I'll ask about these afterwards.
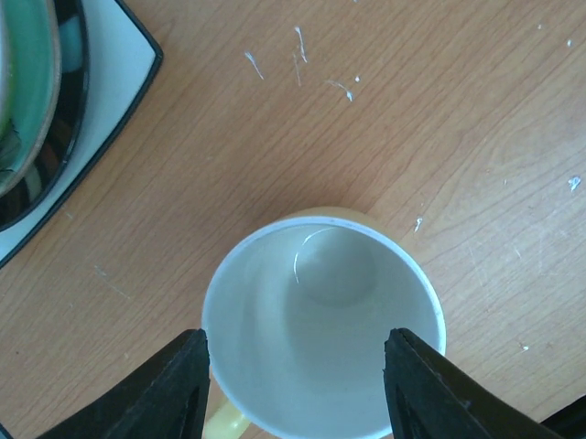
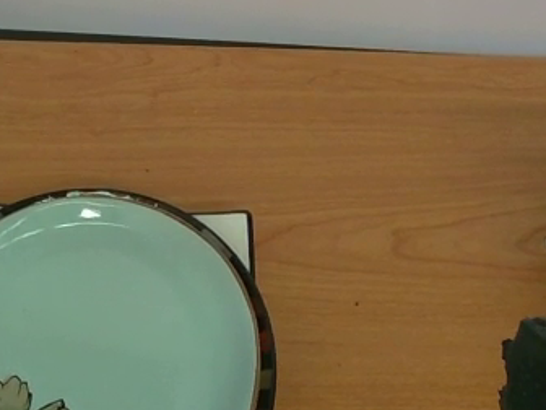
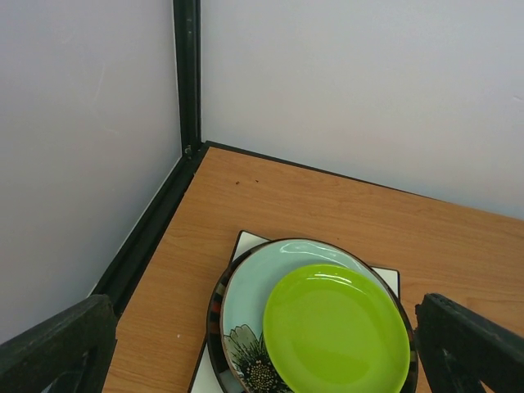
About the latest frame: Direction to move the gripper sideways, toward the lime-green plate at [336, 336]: right.
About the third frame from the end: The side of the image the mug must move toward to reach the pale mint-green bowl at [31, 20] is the left.
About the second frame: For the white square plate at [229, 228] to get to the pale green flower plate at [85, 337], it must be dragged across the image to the left.
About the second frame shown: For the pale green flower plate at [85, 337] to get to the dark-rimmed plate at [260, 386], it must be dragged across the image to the right.
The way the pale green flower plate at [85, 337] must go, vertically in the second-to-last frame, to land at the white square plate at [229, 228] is up.
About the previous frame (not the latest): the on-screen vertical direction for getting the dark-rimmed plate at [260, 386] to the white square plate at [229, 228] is up
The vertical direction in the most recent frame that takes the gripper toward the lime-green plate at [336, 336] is down.
